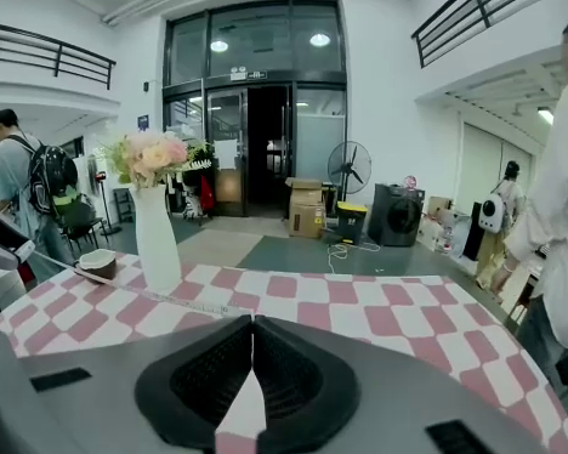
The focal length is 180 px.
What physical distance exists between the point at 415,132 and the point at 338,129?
1.357 meters

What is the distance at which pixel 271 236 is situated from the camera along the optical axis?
8.874 feet

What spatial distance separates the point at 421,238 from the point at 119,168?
3.669 metres

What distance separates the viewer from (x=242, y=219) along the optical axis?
133.94 inches

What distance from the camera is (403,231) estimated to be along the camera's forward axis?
2514mm

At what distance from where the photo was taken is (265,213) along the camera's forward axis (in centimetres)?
365.9

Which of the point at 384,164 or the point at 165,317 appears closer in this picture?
the point at 165,317

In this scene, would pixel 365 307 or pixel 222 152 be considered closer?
pixel 365 307

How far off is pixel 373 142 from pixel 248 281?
3.182 m

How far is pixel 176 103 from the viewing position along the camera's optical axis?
2884 mm

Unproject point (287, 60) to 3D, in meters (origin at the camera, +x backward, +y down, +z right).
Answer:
(-2.651, -2.985, 0.152)

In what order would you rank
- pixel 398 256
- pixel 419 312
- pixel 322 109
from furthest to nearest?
pixel 322 109 > pixel 398 256 > pixel 419 312

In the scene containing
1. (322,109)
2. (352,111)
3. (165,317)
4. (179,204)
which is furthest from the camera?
(179,204)

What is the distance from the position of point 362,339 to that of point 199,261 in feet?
6.422

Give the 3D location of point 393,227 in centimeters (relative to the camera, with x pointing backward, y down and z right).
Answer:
(-250.7, 0.6, 158.4)

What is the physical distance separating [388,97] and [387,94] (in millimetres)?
65

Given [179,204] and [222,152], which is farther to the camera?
[179,204]

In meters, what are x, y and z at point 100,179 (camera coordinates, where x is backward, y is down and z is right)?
(-2.323, -0.912, -3.321)

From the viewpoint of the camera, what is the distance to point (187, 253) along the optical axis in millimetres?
2059

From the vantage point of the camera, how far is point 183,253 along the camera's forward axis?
205.2 cm

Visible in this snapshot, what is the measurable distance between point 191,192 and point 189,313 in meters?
3.052

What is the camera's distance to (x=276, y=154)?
10.919ft

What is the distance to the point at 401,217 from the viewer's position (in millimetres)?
2457
